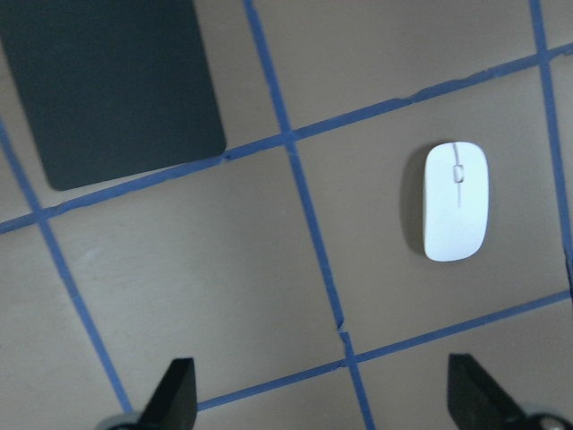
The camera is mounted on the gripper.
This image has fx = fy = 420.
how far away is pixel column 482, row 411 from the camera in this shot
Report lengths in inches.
4.7 inches

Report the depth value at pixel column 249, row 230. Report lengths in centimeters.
39.7 centimeters

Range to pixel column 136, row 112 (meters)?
0.365 meters

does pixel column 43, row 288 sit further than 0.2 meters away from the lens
Yes

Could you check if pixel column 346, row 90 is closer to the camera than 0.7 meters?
Yes

